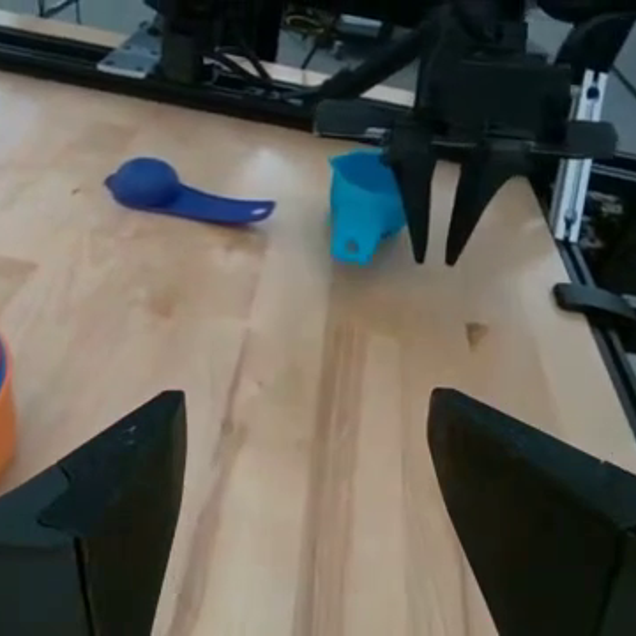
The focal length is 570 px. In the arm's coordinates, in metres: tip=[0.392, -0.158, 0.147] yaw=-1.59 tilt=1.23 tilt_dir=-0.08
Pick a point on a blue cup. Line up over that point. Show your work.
Blue cup: at (370, 218)
Going straight down, the gripper lands: below the image
Error right in the image ~ 0.088 m
Error up in the image ~ 0.270 m
Image right, in the arm's axes = (cos(yaw), sin(yaw)) = (cos(-1.59), sin(-1.59)) = (-0.019, -1.000)
Image up, in the arm's axes = (-sin(yaw), cos(yaw)) = (1.000, -0.019)
Move = error right * image right + error up * image up = 0.088 * (-0.019, -1.000) + 0.270 * (1.000, -0.019) = (0.268, -0.093) m
New position = tip + move = (0.392, -0.158) + (0.268, -0.093) = (0.660, -0.251) m
Length of the move = sqrt(0.268**2 + (-0.093)**2) = 0.284 m
Lined up before the move (within 0.02 m)? 0.284 >= 0.02, so no
